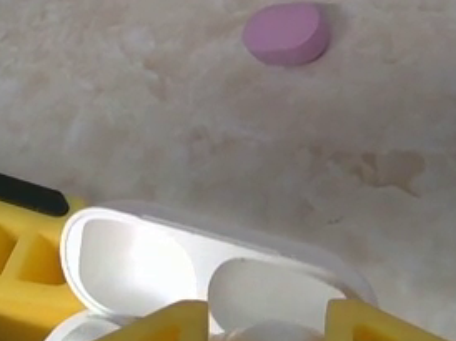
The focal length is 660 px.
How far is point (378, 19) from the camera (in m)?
0.447
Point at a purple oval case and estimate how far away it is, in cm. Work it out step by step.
Pixel: (287, 34)
Edge pixels: (242, 34), (330, 34)
Size in pixels = 330 - 242 = 88 px
Physical size ≈ 6.3 cm
Distance = focal length * physical size / size in pixels = 660 * 6.3 / 88 = 47.2 cm
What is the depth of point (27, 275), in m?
0.129
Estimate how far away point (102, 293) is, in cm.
11.9
